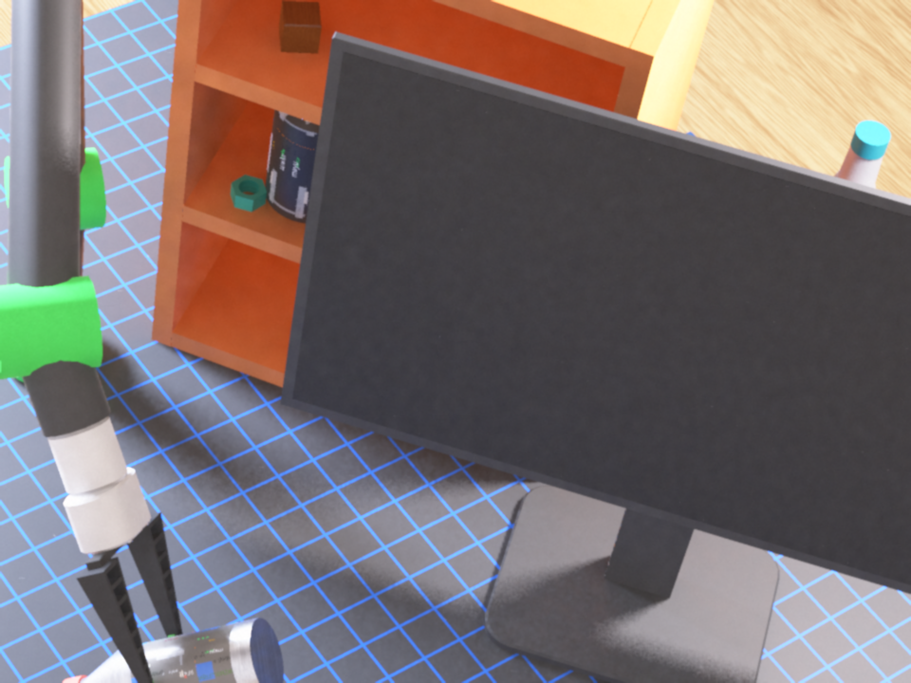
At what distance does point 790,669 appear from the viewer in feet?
6.547

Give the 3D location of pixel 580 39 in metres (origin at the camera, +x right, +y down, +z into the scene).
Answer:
(0.087, -0.211, 1.745)

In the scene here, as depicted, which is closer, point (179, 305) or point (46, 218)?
point (46, 218)

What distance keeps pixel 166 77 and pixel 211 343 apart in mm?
349

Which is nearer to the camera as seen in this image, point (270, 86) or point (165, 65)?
point (270, 86)

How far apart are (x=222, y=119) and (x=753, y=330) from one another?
0.509m

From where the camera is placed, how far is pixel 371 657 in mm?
1945

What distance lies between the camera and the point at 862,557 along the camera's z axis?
190.1 cm

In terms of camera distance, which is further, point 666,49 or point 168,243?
point 168,243

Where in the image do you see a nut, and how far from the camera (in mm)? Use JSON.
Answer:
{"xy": [250, 187], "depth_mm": 2017}

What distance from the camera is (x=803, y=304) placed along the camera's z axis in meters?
1.730

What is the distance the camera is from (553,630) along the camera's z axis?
197.5cm

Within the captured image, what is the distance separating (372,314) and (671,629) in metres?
0.369

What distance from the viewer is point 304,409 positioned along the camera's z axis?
76.76 inches

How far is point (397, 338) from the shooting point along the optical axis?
1863mm

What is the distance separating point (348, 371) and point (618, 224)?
0.285 meters

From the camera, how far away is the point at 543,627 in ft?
6.482

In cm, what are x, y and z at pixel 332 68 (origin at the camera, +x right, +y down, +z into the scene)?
(-8.3, -18.4, 169.0)
